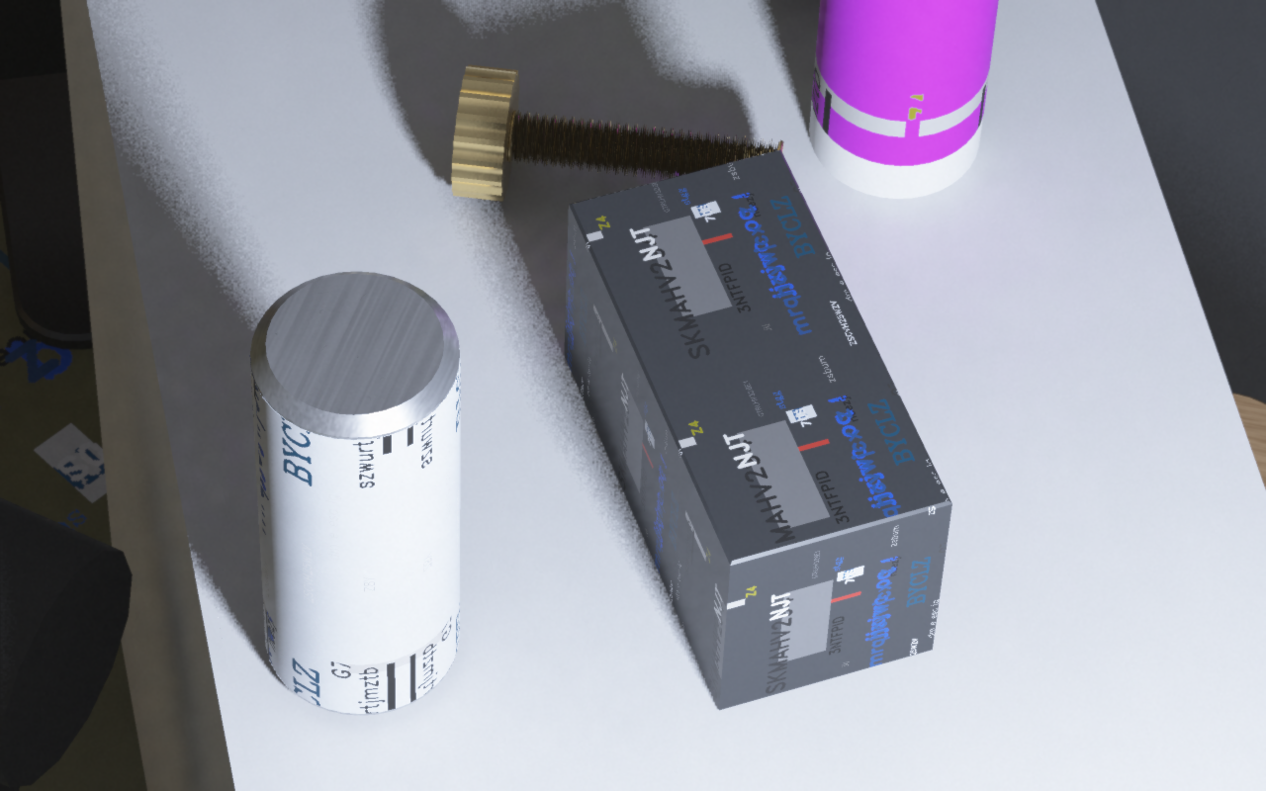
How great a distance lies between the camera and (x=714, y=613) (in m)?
1.33

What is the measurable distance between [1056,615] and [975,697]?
36 millimetres

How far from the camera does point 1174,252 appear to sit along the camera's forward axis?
1455 millimetres

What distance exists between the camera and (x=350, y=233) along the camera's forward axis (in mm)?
1451

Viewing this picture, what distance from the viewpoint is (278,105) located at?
147.9cm

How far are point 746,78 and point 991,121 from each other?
0.07 meters

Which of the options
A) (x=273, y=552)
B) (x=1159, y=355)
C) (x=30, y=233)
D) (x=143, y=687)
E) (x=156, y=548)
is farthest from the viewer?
(x=30, y=233)

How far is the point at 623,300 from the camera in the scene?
1350 mm

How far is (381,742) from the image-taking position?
4.413 ft

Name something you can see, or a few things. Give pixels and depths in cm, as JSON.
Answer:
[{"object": "can", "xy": [358, 489], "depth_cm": 126.2}]

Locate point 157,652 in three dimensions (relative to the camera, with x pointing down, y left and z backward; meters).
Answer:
(0.086, 0.159, -1.672)

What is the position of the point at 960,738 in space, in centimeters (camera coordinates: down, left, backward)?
(9.3, -8.9, -135.1)

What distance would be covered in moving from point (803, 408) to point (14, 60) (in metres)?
0.78

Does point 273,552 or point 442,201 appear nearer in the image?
point 273,552

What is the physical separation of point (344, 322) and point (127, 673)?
727 millimetres

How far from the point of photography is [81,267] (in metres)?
2.08

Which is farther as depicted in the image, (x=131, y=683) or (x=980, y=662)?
(x=131, y=683)

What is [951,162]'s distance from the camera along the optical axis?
57.46 inches
